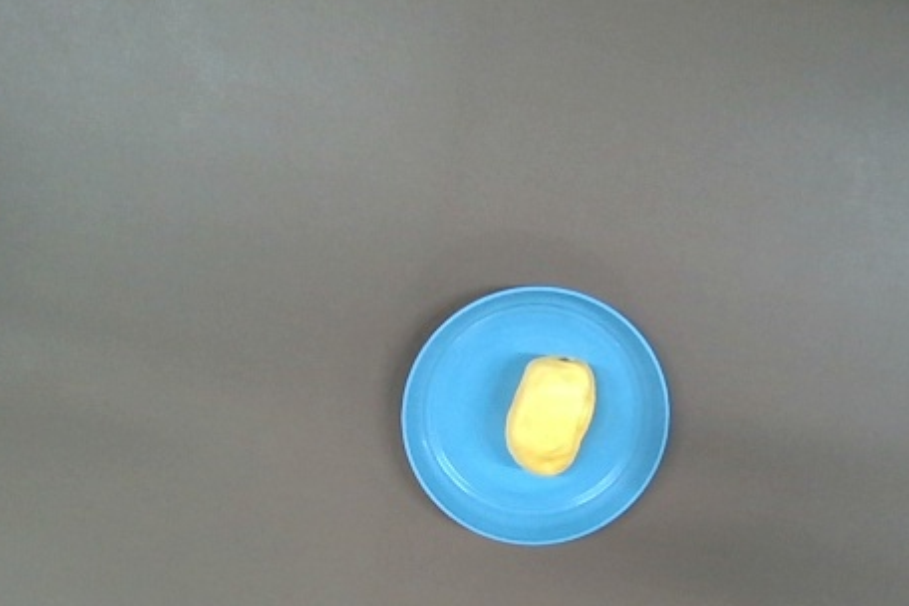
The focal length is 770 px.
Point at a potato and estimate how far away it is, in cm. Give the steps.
Position in the image: (551, 417)
Edges: (529, 471), (571, 359)
Apparent span = √((571 − 529)² + (471 − 359)²) = 120 px
Physical span ≈ 8.7 cm
Distance from the camera = focal length × physical span ÷ apparent span = 770 × 8.7 ÷ 120 = 55.8 cm
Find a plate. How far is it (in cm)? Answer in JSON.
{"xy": [455, 437], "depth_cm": 58.6}
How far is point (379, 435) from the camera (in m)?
0.593
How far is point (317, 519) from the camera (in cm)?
60.9
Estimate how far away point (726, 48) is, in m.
0.531
